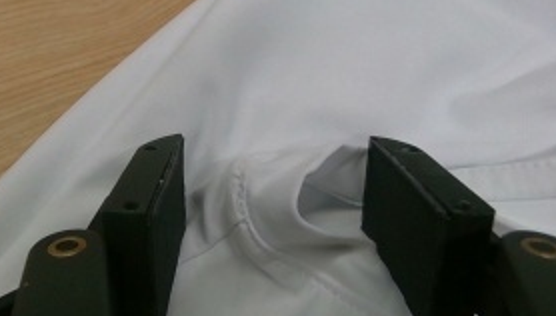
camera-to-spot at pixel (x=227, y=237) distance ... 9.5 centimetres
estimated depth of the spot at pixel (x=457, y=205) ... 7.3 centimetres
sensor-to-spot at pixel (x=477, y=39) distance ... 13.1 centimetres
